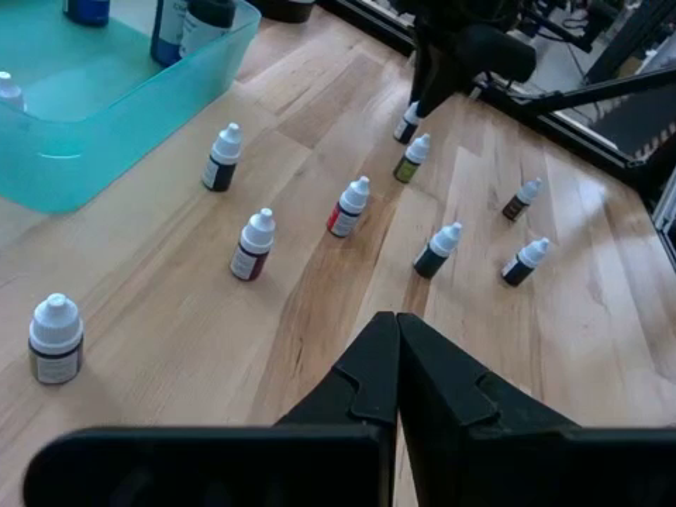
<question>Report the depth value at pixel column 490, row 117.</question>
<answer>About 25.5 inches</answer>
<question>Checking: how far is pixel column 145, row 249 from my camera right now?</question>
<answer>About 10.3 inches</answer>
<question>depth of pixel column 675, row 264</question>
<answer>About 21.4 inches</answer>
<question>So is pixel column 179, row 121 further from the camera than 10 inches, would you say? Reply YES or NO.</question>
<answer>YES</answer>
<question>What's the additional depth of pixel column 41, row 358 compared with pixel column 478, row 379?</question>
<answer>About 4.3 inches</answer>
